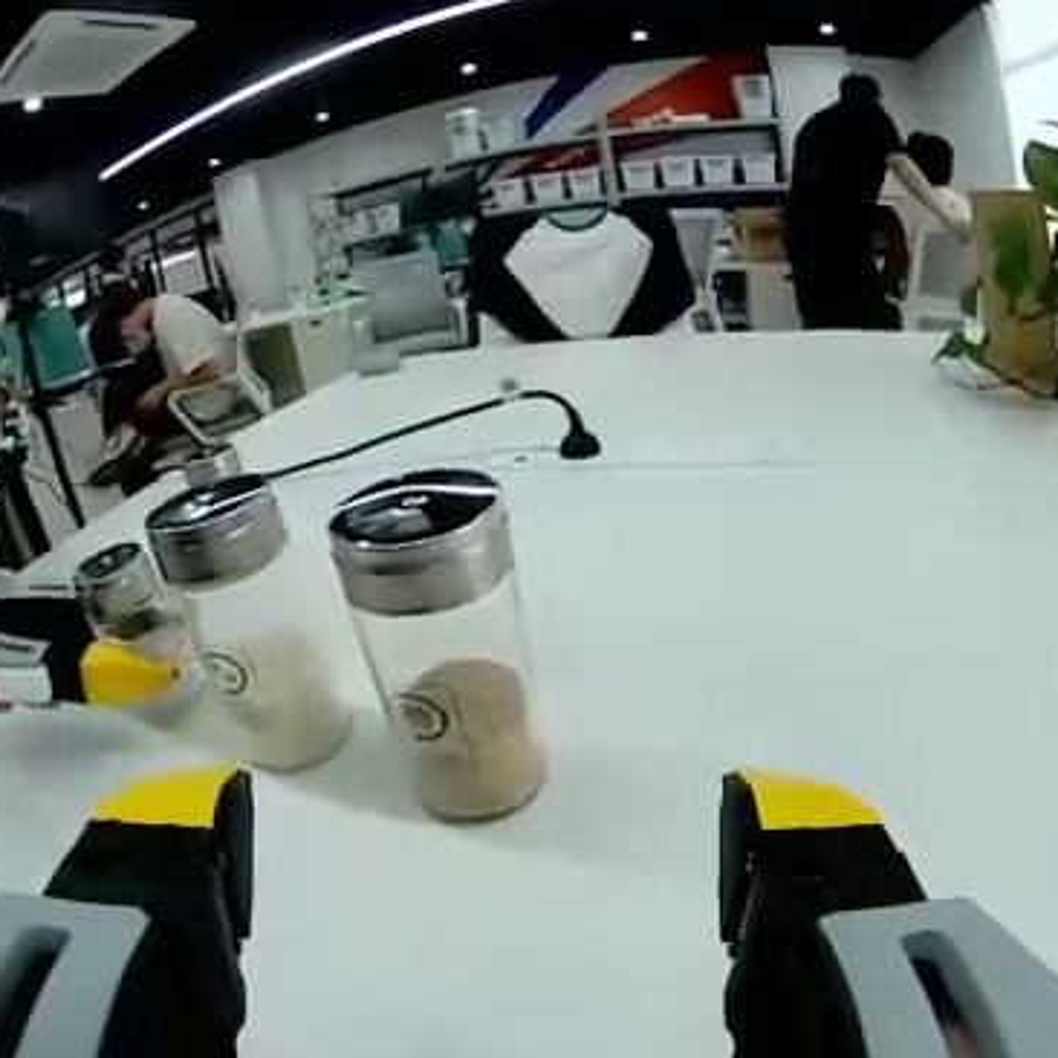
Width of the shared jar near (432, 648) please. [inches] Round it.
2
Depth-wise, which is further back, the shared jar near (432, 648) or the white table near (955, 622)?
white table
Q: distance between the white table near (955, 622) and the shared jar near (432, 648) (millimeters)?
265
